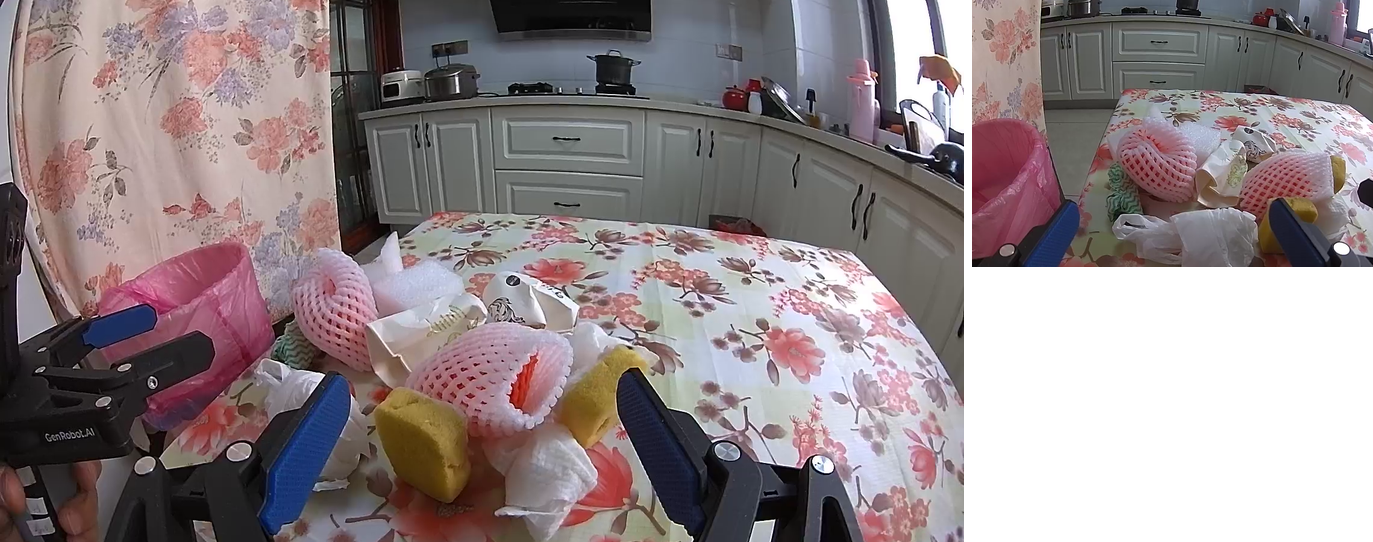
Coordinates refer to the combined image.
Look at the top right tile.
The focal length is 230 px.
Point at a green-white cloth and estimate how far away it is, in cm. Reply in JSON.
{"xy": [1122, 201], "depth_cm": 23.8}
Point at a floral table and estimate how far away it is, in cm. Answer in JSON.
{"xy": [1306, 123], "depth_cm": 50.3}
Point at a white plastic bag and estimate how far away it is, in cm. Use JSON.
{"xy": [1205, 246], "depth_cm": 17.2}
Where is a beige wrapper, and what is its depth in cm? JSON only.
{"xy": [1224, 175], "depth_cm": 27.6}
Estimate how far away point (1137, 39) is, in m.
1.626
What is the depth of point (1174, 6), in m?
1.942
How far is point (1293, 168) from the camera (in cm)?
23.2
